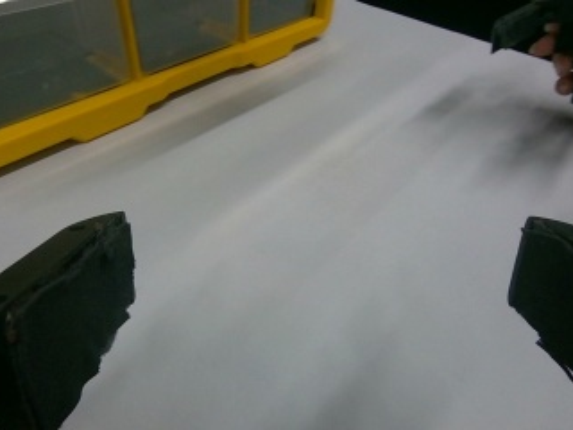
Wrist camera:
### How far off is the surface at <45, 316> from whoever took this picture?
6 cm.

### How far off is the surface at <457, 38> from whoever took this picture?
50 cm.

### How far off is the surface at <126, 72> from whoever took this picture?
29 cm.

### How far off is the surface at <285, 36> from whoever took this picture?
40 cm.

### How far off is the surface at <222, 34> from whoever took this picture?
35 cm.

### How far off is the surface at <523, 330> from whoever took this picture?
21 cm.

